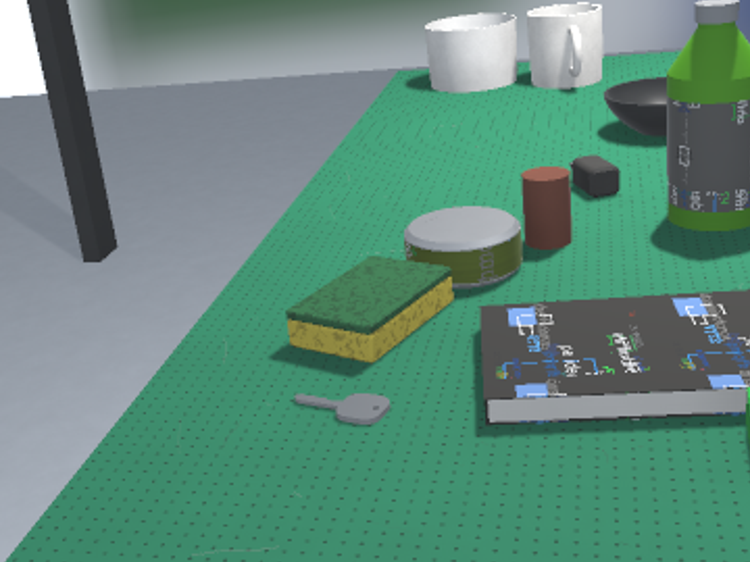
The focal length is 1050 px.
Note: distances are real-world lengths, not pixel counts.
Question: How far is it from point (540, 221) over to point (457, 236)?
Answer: around 8.1 cm

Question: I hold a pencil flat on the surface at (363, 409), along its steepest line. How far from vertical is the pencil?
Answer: around 88°

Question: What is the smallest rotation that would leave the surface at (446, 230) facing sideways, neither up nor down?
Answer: around 90°

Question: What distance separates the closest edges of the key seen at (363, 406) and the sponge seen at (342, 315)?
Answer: around 4.2 cm

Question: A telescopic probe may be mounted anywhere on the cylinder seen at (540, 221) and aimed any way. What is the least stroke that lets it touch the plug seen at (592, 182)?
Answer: around 8.4 cm

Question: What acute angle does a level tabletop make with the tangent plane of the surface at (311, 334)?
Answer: around 89°

